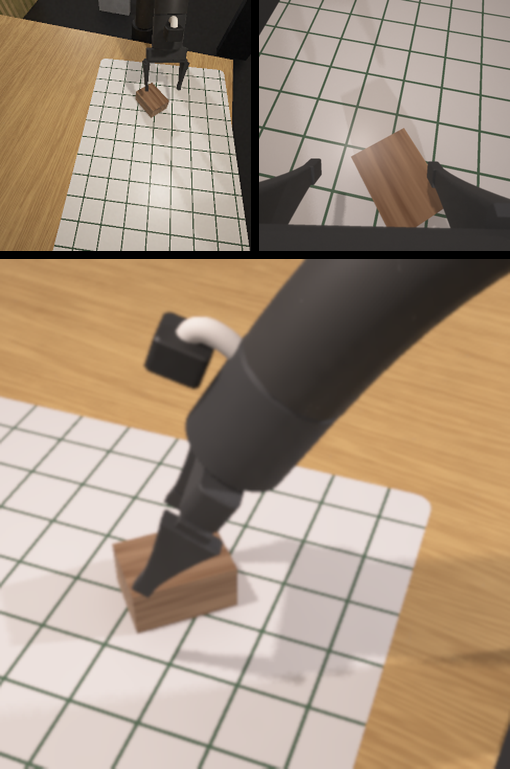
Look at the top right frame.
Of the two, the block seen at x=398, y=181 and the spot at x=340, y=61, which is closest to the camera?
Should be the block seen at x=398, y=181.

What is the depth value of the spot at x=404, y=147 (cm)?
It's about 17.4 cm away.

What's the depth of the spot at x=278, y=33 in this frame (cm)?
Close to 27.0 cm.

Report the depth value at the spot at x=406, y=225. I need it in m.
It's 0.151 m away.

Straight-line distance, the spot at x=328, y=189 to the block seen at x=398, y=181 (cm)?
About 8.1 cm.

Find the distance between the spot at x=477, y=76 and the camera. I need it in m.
I'd say 0.252 m.

